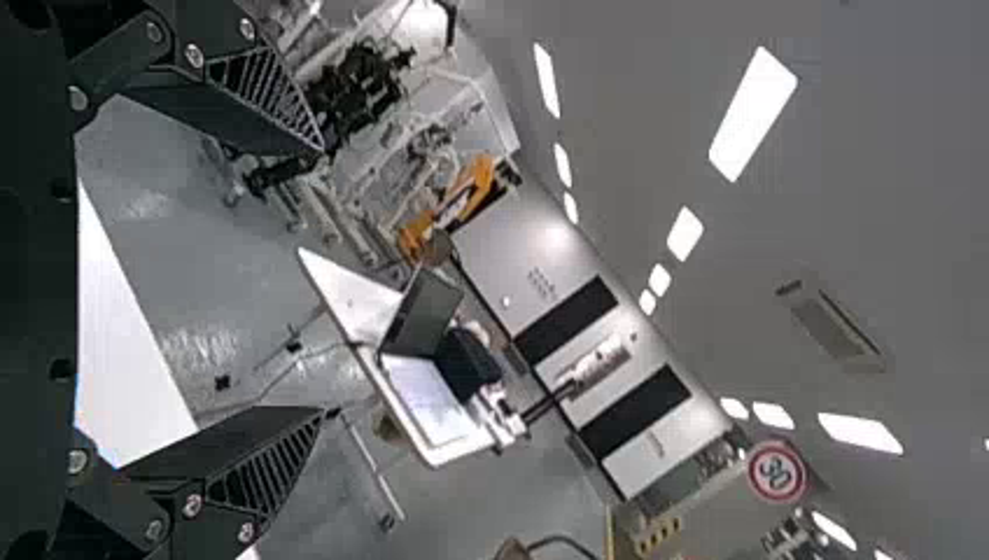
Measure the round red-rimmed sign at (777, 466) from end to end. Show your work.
Physical size ≈ 49.1 cm
Endpoints: (777, 442), (777, 502)
Size in the image = 502 − 442 = 60 px
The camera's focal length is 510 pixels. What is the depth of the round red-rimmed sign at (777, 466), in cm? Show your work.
Depth = focal length × physical size / size in the image = 510 × 49.1 / 60 = 417.4 cm
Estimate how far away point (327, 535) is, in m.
1.729
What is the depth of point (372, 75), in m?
3.101
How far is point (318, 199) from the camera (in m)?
4.377
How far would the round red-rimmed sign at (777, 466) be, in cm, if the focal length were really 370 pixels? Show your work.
Depth = focal length × physical size / size in the image = 370 × 49.1 / 60 = 302.8 cm
